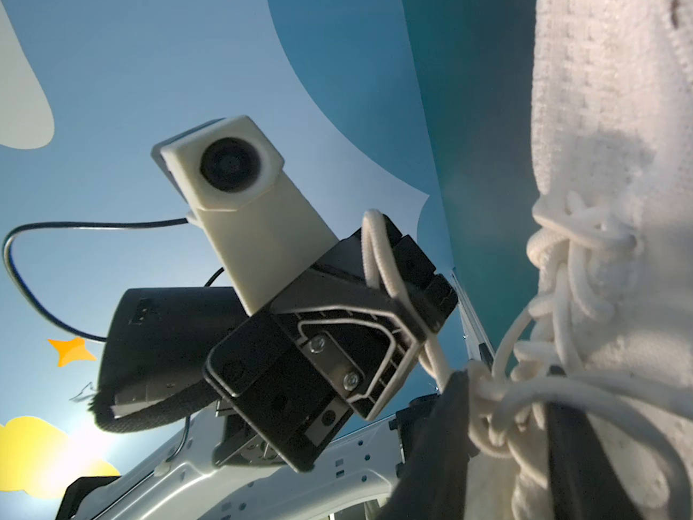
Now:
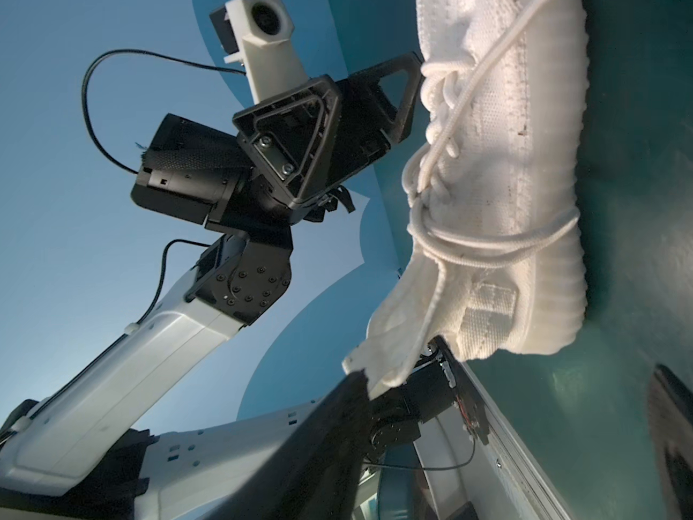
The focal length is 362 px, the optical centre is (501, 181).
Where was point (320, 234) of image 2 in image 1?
hidden
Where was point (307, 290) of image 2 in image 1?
hidden
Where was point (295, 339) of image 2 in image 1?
hidden
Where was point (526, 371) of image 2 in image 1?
hidden
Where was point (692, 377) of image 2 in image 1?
out of view
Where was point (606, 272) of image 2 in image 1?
out of view
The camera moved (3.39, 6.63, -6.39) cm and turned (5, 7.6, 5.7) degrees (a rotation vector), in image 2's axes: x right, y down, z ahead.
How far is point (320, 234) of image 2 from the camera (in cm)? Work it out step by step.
In image 1: hidden, so can't triangulate
Depth ~ 71.9 cm
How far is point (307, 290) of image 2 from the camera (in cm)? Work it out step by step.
In image 1: hidden, so can't triangulate
Depth ~ 72.8 cm
